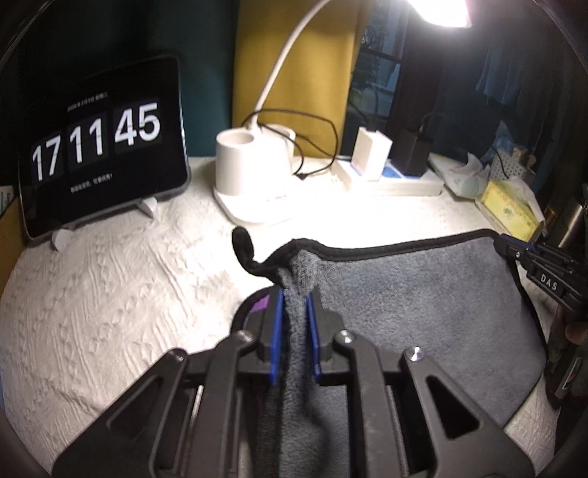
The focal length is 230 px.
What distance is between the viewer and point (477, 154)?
0.707 meters

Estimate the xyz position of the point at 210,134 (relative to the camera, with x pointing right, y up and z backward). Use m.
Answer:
(-0.116, 0.147, -0.283)

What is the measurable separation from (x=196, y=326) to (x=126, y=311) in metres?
0.063

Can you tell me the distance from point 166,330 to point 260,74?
0.275 meters

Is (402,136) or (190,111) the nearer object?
(190,111)

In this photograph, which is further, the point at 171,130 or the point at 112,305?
the point at 171,130

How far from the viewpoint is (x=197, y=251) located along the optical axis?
188mm

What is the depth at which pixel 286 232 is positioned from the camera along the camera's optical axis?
0.717 ft

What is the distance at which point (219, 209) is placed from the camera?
233mm

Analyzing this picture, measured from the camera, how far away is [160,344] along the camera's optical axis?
4.90 inches

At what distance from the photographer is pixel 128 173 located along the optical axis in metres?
0.197

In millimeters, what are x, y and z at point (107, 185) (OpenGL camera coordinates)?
(-210, 59, -186)

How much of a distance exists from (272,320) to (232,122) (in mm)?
281

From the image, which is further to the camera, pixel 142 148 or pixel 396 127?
pixel 396 127

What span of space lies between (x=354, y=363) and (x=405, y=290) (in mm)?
100

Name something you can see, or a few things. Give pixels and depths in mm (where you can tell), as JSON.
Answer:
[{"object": "tablet clock", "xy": [103, 146]}, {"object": "grey towel", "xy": [422, 294], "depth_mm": 142}, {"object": "white textured tablecloth", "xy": [110, 294], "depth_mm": 140}]

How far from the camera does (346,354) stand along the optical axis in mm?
71

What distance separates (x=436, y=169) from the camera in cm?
35.4
